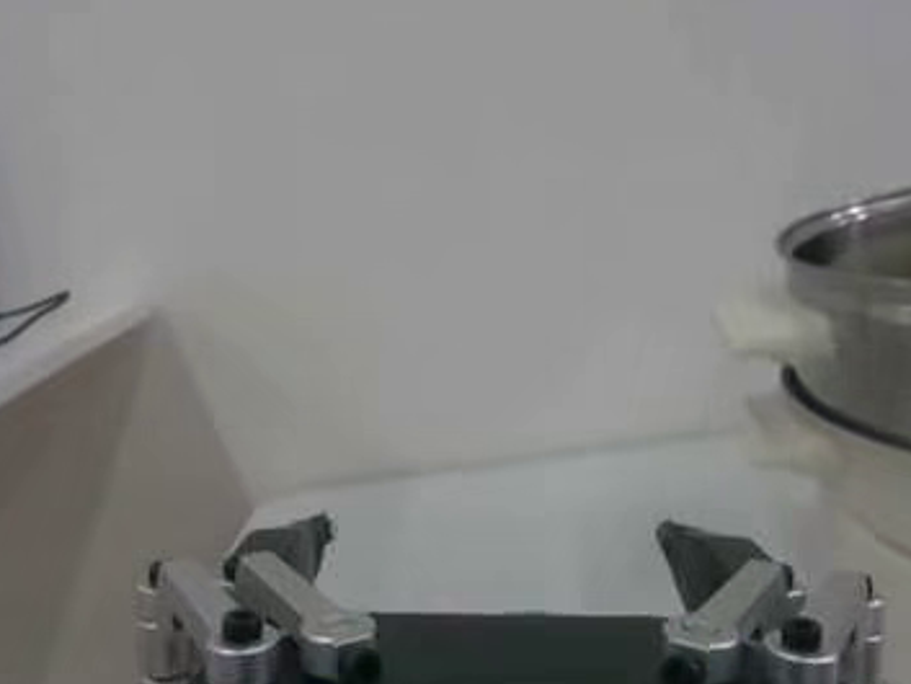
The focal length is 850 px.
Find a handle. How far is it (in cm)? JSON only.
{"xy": [775, 331], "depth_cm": 40.7}
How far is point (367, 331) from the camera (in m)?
0.76
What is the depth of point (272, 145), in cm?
72.9
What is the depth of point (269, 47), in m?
0.71
